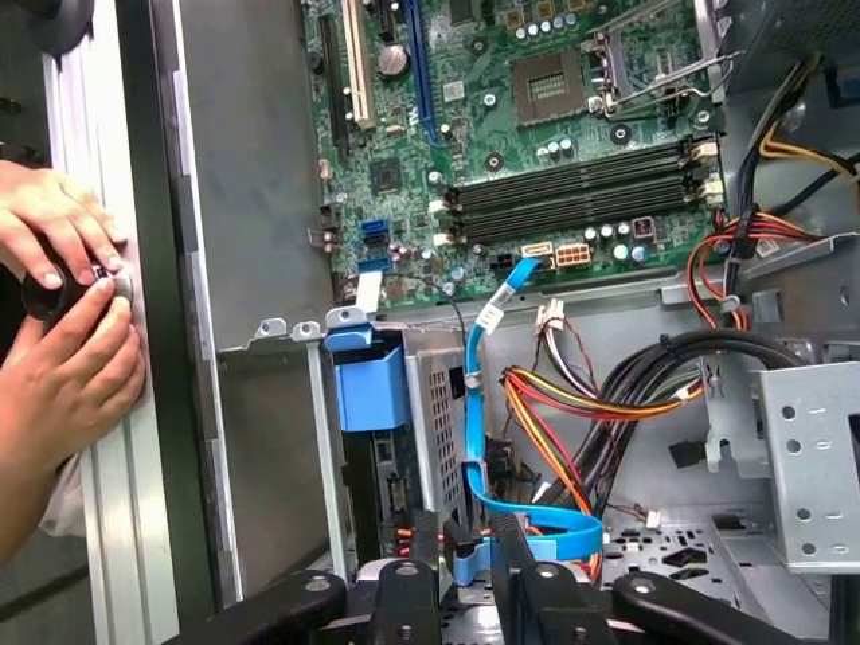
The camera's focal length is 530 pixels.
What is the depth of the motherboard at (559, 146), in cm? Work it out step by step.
Physical size ≈ 24.5 cm
Edges: (318, 154), (717, 141)
Size in pixels = √((717 − 318)² + (154 − 141)²) = 399 px
Distance from the camera = focal length × physical size / size in pixels = 530 × 24.5 / 399 = 32.5 cm
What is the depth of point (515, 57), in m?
0.324
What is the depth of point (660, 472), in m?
0.315
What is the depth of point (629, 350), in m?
0.316
